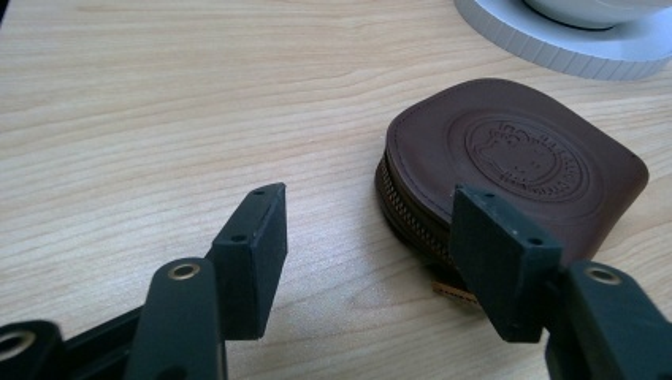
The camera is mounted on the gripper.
### Compute the depth of the pouch seen at x=515, y=159 in camera coordinates.
~13.5 cm.

### Which is further into the scene, the spot at x=641, y=78 or the spot at x=465, y=296?
The spot at x=641, y=78.

### Which object lies further away from the lens, the spot at x=371, y=190 or the spot at x=387, y=22?
The spot at x=387, y=22.

### I'm trying to figure out if the spot at x=170, y=276 or the spot at x=525, y=30 is closer to the camera. Which?
The spot at x=170, y=276.

